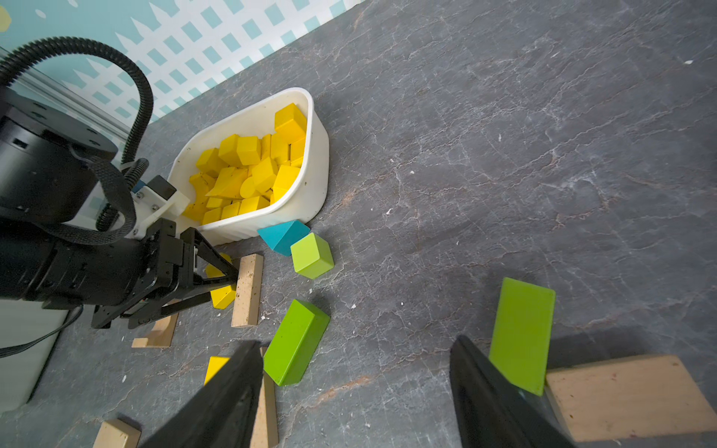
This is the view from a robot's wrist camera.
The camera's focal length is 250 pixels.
Between the point at x=373, y=245 and the point at x=229, y=177, the lens is nearest to the point at x=373, y=245.
The point at x=196, y=250 has a depth from the camera of 27.3 cm.
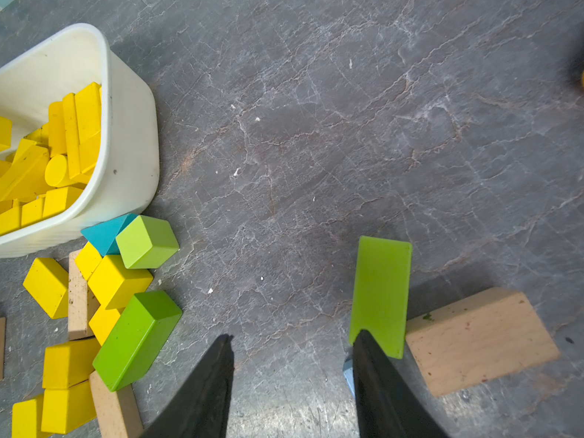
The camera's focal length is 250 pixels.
Between the point at x=449, y=59 and the point at x=521, y=356, the lens is nearest to the point at x=521, y=356.
The point at x=245, y=326 has a depth from the camera of 19.3 cm.
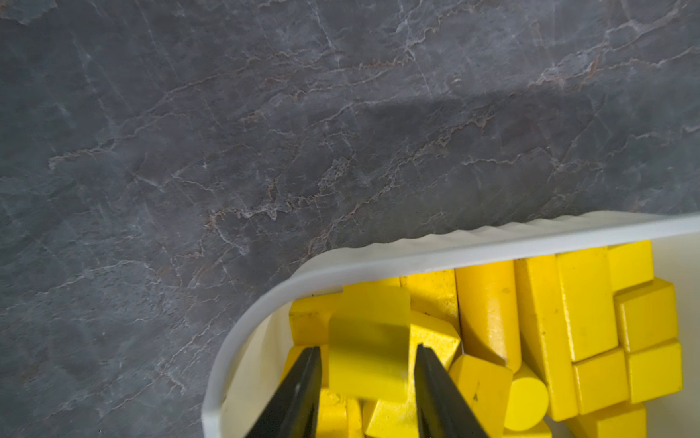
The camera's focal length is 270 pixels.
Between the point at x=231, y=389 and the point at x=489, y=105, the lens is nearest to the point at x=231, y=389.
The point at x=200, y=150 has a depth from the camera of 14.3 cm.
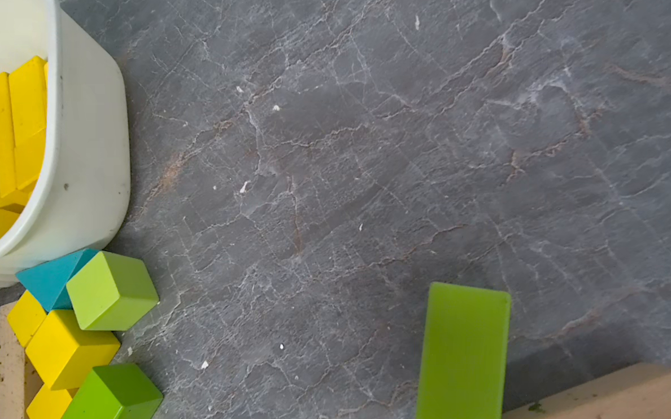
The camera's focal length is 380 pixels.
Between the point at x=551, y=219 and the point at x=140, y=50, the lens is nearest to the point at x=551, y=219.
The point at x=370, y=261 has a depth from the camera of 18.9 cm.
